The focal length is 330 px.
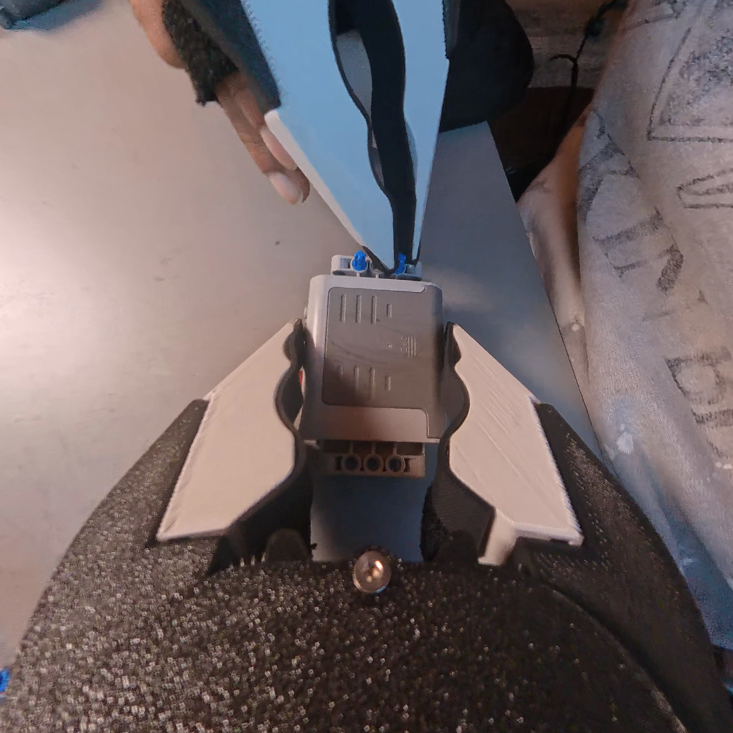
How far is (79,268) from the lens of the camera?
0.159 m

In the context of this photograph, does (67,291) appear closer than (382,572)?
No

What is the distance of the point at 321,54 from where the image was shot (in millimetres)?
87

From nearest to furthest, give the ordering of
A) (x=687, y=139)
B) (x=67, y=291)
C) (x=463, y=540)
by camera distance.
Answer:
(x=463, y=540) → (x=687, y=139) → (x=67, y=291)

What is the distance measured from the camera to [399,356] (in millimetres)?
127

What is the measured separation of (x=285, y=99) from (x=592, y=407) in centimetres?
17.3

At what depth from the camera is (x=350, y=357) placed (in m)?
0.126

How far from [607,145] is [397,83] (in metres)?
0.117

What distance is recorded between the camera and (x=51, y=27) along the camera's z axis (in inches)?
7.49

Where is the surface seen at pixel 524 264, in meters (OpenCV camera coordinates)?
(0.087, -0.056, 0.178)

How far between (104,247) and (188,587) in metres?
0.171

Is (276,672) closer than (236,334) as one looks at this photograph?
Yes

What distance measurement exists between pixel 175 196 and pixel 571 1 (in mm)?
2030

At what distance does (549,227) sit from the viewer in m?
0.187

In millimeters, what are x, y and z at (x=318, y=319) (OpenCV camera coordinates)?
(-18, -18, 129)

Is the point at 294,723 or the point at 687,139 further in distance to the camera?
the point at 687,139

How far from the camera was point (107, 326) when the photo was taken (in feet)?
0.504

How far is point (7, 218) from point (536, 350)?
10.38 inches

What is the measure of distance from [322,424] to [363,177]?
0.084 metres

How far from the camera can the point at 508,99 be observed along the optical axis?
195mm

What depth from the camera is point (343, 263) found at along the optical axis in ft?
0.460

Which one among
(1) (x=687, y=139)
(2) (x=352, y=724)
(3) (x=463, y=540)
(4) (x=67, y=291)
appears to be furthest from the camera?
(4) (x=67, y=291)

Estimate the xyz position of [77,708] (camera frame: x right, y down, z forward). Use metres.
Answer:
(-0.035, 0.041, 0.042)
